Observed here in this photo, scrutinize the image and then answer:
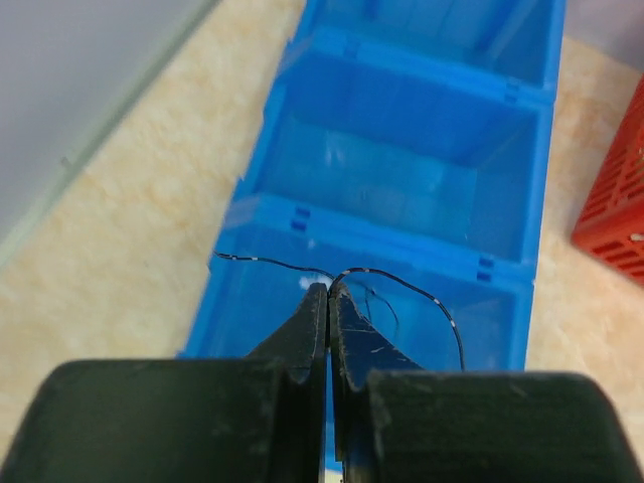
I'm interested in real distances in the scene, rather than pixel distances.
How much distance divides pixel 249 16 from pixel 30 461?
51.4cm

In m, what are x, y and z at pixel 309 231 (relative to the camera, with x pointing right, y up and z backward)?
(-0.012, 0.007, -0.272)

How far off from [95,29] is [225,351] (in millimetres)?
331

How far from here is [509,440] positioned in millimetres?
30

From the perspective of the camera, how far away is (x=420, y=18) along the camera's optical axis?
428mm

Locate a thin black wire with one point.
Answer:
[386, 274]

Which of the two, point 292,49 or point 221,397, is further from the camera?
point 292,49

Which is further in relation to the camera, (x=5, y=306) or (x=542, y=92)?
(x=5, y=306)

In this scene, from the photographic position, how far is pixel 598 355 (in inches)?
14.88

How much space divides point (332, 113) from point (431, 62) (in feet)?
0.346

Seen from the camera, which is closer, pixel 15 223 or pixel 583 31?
pixel 15 223

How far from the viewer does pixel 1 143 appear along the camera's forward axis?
34.7 cm

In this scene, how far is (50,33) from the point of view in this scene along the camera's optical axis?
33.8 cm

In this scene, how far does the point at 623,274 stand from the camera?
396 mm

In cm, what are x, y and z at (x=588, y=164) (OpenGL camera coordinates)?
(29.2, 8.7, -43.5)

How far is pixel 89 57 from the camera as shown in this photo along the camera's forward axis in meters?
0.383

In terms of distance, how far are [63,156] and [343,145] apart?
0.946ft

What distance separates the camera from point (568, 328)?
383 millimetres
